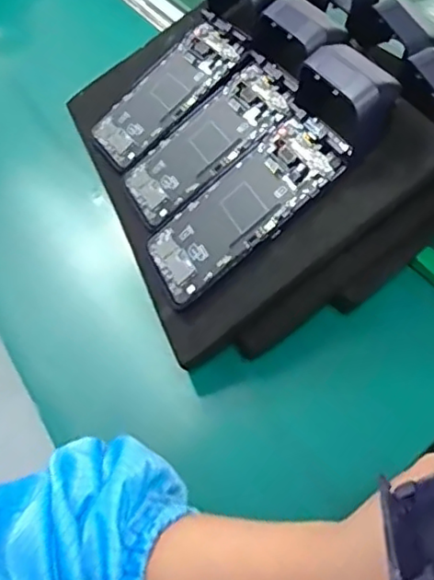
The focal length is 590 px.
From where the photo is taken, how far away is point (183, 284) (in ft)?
1.463

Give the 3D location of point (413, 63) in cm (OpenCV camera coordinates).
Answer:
(15.1, -17.3, 41.8)

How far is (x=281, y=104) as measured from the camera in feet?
1.543

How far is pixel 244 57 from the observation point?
1.671 feet

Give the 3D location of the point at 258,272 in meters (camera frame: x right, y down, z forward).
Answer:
(0.030, -0.014, 0.423)

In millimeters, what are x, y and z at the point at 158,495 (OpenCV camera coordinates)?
(-29, 108, 360)

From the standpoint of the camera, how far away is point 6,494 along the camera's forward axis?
0.359m

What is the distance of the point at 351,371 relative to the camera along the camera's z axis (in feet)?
1.572

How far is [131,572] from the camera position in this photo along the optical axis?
0.322m

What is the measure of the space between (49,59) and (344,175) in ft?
1.965

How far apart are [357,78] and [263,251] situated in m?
0.140

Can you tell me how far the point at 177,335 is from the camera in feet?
1.450

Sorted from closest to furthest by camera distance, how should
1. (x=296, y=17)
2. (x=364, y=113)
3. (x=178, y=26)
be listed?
(x=364, y=113), (x=296, y=17), (x=178, y=26)

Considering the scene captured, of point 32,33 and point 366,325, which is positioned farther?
point 32,33

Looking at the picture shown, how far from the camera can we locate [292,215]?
42.2cm

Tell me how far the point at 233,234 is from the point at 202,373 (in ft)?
0.340

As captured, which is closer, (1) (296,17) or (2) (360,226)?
(2) (360,226)

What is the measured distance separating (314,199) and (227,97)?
146mm

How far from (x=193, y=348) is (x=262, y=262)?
0.075 m

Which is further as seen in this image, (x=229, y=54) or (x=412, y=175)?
(x=229, y=54)

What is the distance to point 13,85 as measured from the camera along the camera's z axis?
0.856 m

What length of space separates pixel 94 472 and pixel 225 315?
0.407ft

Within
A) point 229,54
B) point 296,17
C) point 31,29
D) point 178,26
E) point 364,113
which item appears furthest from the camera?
point 31,29
